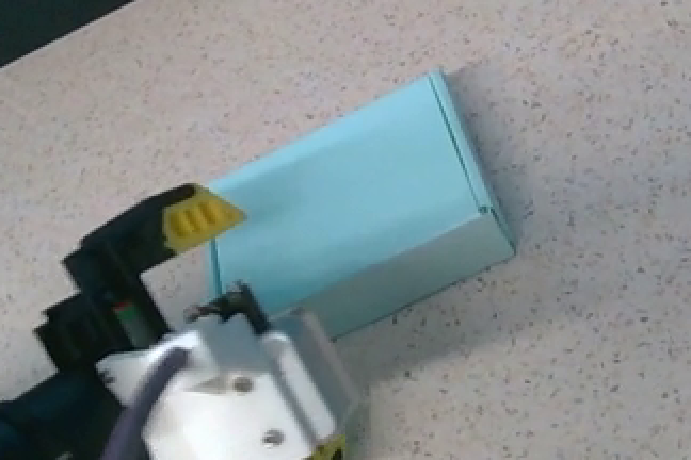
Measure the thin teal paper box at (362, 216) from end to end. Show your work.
True span: about 15.1 cm
Opposite edges: (213, 288), (477, 162)
Span in the image = sqrt((477 - 213)^2 + (288 - 162)^2) = 293 px
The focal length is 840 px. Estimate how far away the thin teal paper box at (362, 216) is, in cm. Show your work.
Depth = focal length * true span / span in the image = 840 * 15.1 / 293 = 43.3 cm
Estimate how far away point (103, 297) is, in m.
0.30
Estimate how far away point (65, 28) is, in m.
0.73
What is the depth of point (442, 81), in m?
0.44
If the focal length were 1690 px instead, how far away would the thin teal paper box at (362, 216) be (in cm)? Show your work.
Depth = focal length * true span / span in the image = 1690 * 15.1 / 293 = 87.1 cm
